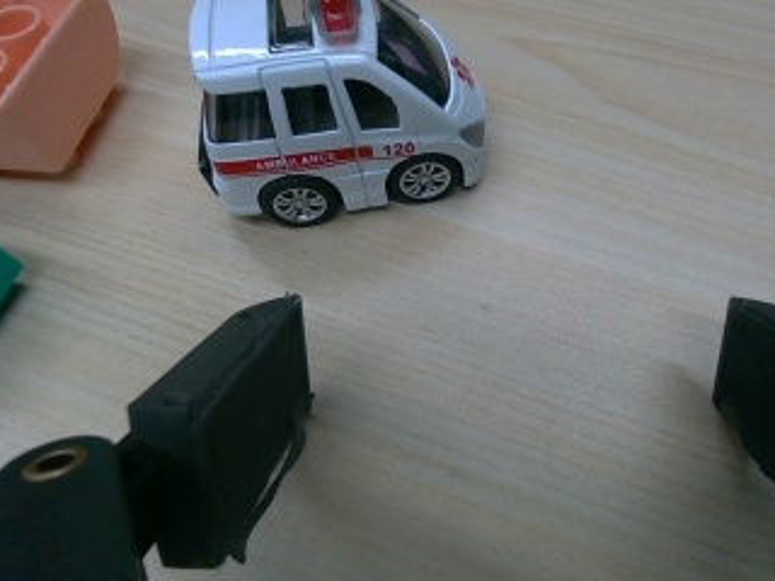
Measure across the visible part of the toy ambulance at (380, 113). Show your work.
True size ≈ 5.7 cm
Opposite edges: (204, 113), (485, 113)
Size in pixels = 485 - 204 = 281 px
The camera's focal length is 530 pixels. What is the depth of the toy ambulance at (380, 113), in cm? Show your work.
Depth = focal length * true size / size in pixels = 530 * 5.7 / 281 = 10.8 cm
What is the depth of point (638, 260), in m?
0.119
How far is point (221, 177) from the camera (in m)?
0.109
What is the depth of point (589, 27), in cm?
16.0
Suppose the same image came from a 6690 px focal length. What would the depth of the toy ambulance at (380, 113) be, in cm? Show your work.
Depth = focal length * true size / size in pixels = 6690 * 5.7 / 281 = 135.7 cm
